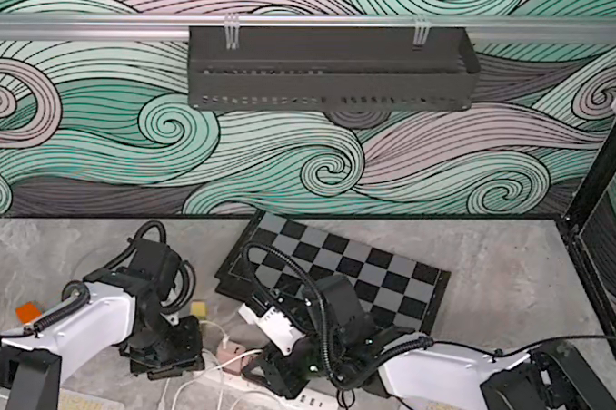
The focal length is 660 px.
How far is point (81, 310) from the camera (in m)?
0.65
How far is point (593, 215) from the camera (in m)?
1.24
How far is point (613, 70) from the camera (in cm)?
104.9
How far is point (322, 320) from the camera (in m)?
0.79
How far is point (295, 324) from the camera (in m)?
0.88
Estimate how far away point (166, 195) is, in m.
1.24
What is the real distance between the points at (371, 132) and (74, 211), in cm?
57.4
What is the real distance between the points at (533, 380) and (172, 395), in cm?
54.0
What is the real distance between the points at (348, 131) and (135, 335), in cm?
60.6
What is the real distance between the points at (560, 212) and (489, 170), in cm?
19.1
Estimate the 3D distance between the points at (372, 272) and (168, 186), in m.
0.41
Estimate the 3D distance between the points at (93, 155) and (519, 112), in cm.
74.2
